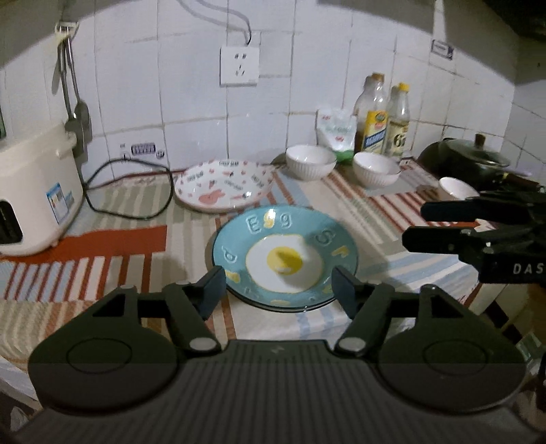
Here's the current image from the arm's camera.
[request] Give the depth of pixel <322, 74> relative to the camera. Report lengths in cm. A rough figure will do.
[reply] Roughly 55 centimeters
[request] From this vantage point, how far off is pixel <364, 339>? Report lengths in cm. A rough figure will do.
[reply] Roughly 6 centimeters
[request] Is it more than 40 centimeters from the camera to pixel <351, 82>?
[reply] Yes
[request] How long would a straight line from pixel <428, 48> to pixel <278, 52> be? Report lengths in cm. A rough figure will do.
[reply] Roughly 49 centimeters
